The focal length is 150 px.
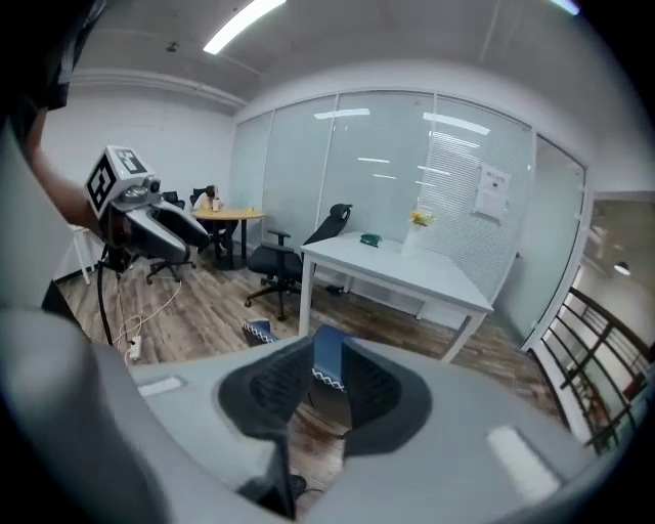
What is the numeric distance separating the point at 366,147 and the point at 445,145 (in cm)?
82.1

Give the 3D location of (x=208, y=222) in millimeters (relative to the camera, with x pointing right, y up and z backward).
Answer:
(-1851, 601, -1967)

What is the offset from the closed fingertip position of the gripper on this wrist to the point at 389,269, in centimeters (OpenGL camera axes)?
(30.8, 1.4, -63.7)

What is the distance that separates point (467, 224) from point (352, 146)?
1469mm

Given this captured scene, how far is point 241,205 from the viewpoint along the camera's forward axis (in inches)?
102.13

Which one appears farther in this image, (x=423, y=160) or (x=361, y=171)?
(x=361, y=171)

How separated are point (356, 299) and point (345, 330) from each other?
55.8 centimetres

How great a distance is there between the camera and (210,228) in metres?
2.034

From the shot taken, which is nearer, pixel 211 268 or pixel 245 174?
pixel 211 268

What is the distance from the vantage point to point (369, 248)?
1.088 m

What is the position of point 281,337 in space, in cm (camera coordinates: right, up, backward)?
(-38.0, -60.5, -113.5)

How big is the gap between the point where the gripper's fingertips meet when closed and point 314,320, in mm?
1379

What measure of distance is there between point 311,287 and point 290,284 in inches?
30.05

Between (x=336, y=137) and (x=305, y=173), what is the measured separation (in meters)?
0.591

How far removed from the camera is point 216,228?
1.907m

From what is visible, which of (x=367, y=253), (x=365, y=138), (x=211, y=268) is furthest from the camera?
(x=211, y=268)

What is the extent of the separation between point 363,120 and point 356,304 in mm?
2124

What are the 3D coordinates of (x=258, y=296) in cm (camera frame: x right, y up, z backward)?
(-72.1, -35.1, -146.7)

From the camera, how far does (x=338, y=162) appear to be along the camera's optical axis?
1.626m

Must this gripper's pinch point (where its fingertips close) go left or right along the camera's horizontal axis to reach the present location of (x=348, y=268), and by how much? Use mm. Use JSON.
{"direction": "right", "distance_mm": 103}

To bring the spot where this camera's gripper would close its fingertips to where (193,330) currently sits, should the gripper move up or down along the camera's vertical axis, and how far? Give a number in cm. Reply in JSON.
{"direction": "down", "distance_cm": 50.0}

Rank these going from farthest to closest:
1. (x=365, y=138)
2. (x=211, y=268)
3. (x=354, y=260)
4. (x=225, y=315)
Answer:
(x=211, y=268), (x=365, y=138), (x=225, y=315), (x=354, y=260)

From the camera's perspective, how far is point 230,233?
5.871 feet

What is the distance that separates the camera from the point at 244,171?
2367mm

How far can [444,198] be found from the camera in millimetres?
1237

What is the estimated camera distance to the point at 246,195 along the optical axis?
8.118 ft

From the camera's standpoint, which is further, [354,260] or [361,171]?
[361,171]
